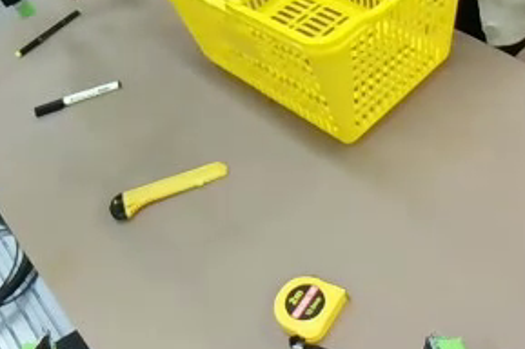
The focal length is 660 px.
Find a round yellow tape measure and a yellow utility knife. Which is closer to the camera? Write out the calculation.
Round yellow tape measure: at (307, 306), depth ~ 60.5 cm
Yellow utility knife: at (126, 204), depth ~ 76.5 cm
Compare the depths: 60.5 < 76.5
Closer to the camera: round yellow tape measure
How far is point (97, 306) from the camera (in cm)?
69.8
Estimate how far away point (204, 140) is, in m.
0.814
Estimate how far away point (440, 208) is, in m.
0.655
